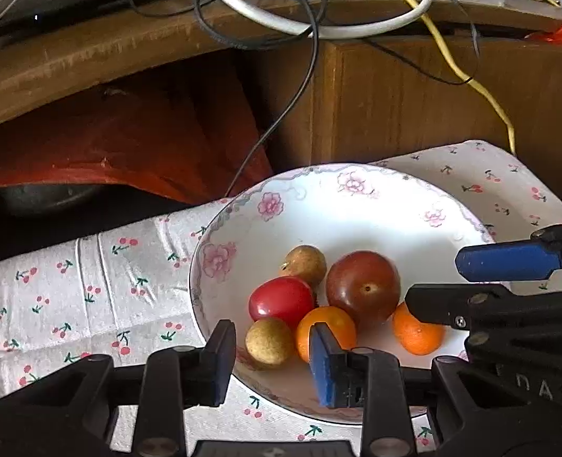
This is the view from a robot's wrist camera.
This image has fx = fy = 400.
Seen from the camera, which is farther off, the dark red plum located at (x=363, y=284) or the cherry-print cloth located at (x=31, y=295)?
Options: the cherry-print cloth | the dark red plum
the cherry-print cloth
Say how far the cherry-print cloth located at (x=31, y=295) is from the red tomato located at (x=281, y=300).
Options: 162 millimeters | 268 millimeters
162 millimeters
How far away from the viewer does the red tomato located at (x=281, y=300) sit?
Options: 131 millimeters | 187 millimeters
187 millimeters
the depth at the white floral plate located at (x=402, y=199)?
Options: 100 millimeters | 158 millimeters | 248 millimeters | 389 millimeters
248 millimeters
